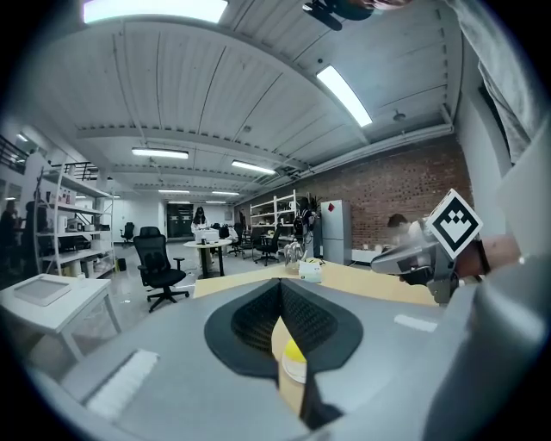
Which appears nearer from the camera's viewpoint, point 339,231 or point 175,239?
point 339,231

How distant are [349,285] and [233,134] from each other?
2902 millimetres

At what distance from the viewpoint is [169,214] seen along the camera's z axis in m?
4.727

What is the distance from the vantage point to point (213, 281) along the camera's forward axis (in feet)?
2.386

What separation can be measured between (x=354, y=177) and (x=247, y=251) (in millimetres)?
4315

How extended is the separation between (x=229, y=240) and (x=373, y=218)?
325.5cm

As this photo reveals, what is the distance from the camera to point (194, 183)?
15.056 feet

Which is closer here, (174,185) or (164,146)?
(164,146)

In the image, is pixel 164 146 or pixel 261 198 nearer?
pixel 164 146

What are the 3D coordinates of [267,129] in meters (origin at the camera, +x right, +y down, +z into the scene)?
(-0.201, -1.648, 2.229)

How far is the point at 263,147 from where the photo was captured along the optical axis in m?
2.867

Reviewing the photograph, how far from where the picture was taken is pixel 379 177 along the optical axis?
2.365 m

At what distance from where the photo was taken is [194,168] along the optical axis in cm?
350.5

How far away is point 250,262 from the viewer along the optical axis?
3.511m

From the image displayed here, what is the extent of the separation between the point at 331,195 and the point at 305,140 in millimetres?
1576

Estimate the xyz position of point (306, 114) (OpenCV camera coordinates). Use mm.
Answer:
(475, -1703, 1836)

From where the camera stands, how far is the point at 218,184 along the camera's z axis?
16.281 ft
